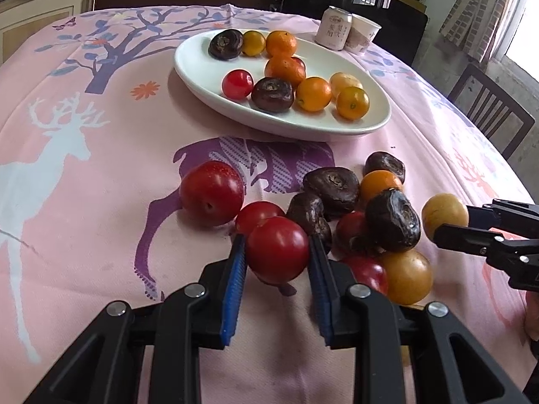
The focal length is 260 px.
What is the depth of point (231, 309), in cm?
7.8
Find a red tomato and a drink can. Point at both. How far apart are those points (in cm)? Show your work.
Red tomato: pixel (212, 190), depth ≈ 14.0 cm
Drink can: pixel (337, 20), depth ≈ 45.1 cm
Difference across the image ≈ 36.5 cm
Depth difference = 45.1 - 14.0 = 31.1 cm
Total distance = √(difference across the image² + depth difference²) = √(36.5² + 31.1²) = 48.0 cm
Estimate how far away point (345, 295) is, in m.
0.077
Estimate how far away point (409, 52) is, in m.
1.379
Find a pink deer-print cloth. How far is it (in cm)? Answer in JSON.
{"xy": [67, 160], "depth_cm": 15.5}
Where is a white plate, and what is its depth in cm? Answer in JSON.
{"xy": [201, 72], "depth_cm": 27.0}
